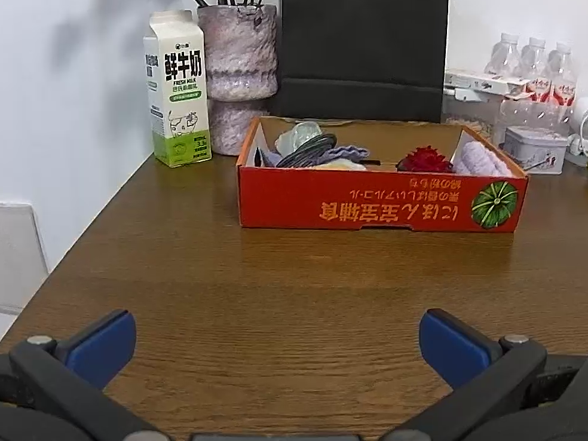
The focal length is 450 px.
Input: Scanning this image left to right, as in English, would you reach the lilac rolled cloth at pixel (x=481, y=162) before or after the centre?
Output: after
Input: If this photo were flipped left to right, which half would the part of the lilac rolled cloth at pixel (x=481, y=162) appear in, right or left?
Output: left
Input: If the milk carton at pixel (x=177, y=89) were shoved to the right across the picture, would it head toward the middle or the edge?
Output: the middle
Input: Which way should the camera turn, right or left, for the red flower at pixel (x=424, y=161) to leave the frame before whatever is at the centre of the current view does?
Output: left
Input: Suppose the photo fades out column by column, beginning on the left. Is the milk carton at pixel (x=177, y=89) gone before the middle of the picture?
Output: yes
